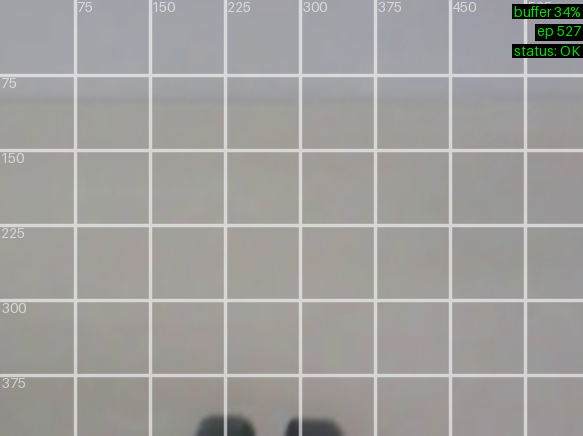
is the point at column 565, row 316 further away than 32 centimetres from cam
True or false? true
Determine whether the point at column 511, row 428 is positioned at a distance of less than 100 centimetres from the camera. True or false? true
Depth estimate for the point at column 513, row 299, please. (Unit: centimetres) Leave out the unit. 48.9
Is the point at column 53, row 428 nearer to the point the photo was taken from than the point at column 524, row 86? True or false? true
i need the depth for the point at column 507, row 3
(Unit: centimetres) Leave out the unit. 64.4
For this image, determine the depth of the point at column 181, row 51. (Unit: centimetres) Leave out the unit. 67.2
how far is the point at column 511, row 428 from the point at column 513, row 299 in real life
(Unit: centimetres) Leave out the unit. 9.2
